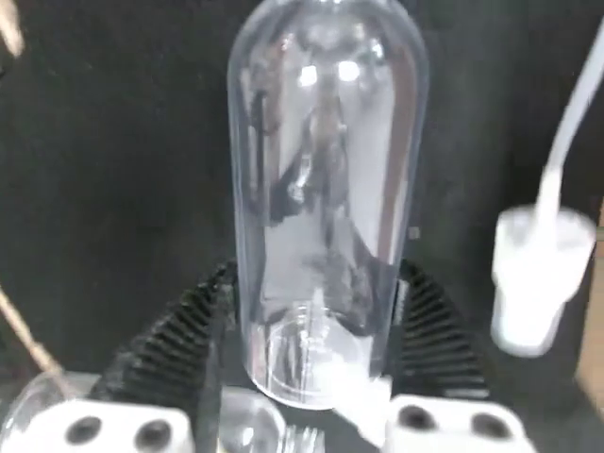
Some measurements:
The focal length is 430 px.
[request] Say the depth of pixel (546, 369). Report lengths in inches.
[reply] 6.2 inches.
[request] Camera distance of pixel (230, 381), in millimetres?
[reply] 166 millimetres.
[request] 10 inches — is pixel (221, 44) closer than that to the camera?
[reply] Yes.
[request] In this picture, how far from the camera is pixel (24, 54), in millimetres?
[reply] 111 millimetres.
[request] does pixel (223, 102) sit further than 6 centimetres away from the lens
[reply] Yes.
